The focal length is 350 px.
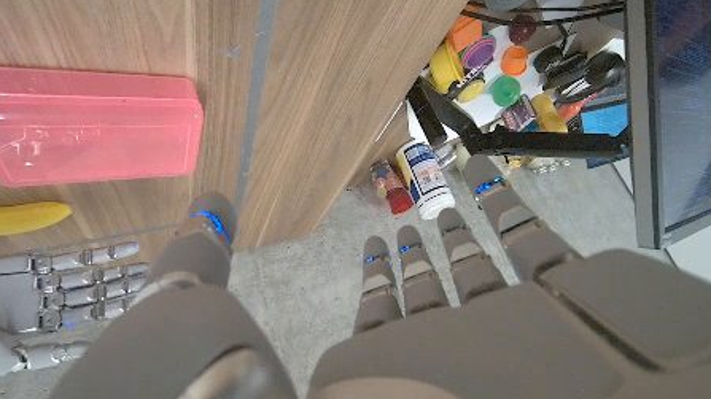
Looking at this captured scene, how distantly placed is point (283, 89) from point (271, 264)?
0.59m

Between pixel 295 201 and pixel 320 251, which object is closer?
pixel 295 201

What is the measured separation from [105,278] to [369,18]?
43.1 cm

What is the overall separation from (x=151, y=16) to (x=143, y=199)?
332mm

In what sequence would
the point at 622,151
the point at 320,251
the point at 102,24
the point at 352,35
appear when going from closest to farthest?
the point at 102,24 < the point at 352,35 < the point at 622,151 < the point at 320,251

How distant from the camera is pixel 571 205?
5.614 feet

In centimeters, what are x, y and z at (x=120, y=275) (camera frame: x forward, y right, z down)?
(41.6, -28.8, 8.6)

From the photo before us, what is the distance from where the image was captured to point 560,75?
3.335ft

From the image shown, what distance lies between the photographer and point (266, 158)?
2.023 feet

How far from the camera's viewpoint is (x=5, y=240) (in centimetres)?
53.5

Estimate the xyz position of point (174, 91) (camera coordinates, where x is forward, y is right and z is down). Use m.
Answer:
(0.391, -0.202, -0.109)

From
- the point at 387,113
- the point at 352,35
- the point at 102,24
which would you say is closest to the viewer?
the point at 102,24

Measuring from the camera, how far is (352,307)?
1020 millimetres

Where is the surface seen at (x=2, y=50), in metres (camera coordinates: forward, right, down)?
(0.313, -0.318, -0.123)

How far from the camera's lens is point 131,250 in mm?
413

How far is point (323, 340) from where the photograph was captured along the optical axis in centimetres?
94.5

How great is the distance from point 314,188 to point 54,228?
46.4 cm

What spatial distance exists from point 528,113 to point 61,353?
1171 mm

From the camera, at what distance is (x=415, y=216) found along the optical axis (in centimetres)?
126.2

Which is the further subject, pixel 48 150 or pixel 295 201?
pixel 295 201

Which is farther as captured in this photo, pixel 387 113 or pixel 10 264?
pixel 387 113

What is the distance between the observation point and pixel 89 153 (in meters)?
0.37

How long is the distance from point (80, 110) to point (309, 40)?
25.3cm
